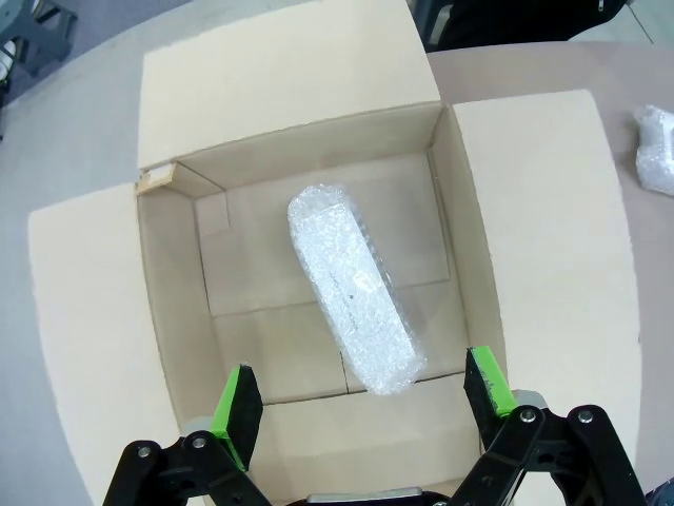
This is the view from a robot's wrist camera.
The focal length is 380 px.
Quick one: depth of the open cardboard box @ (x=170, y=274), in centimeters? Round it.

about 31cm

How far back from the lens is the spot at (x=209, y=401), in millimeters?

about 322mm

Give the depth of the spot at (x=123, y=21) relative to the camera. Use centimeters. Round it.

about 137cm

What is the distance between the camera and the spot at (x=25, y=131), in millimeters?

about 1407mm

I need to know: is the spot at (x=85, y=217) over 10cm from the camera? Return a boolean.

true

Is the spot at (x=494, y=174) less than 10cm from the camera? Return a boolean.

false

